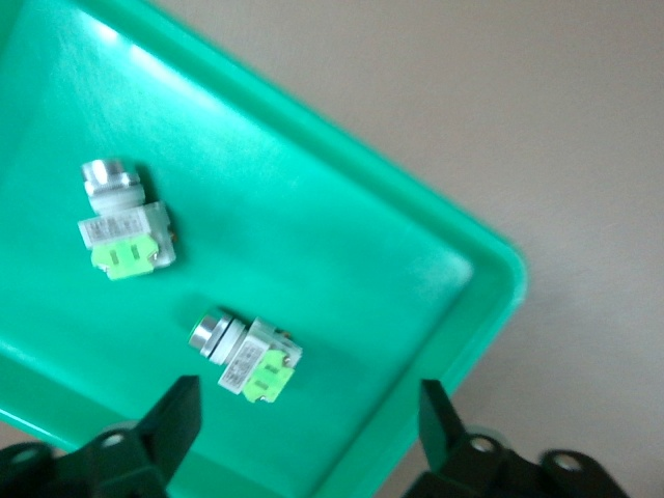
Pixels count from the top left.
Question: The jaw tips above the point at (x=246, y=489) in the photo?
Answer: Yes.

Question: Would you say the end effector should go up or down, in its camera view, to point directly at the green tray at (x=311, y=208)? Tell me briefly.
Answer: Shift up, then it points at the green tray.

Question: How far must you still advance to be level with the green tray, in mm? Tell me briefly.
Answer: Around 85 mm forward.

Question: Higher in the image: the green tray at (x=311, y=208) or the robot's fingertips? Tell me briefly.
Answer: The green tray at (x=311, y=208) is higher in the image.

